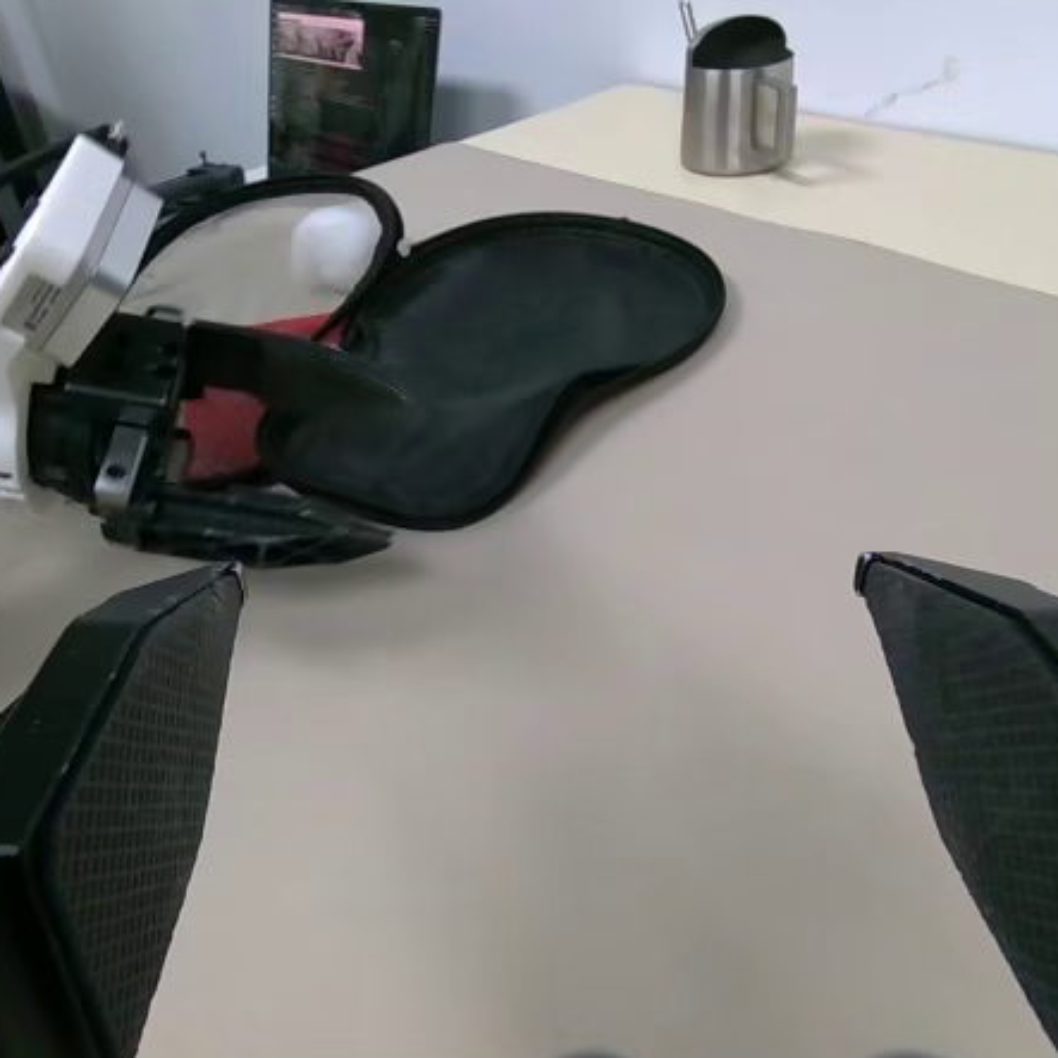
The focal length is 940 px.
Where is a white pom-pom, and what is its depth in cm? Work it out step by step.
Position in the image: (337, 237)
Endpoints: (335, 206), (335, 290)
Span in the image = 290 - 206 = 84 px
Physical span: about 4.9 cm
Distance from the camera = focal length * physical span / span in the image = 940 * 4.9 / 84 = 54.8 cm
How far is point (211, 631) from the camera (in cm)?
9.5
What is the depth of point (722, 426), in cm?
39.9
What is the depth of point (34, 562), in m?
0.380
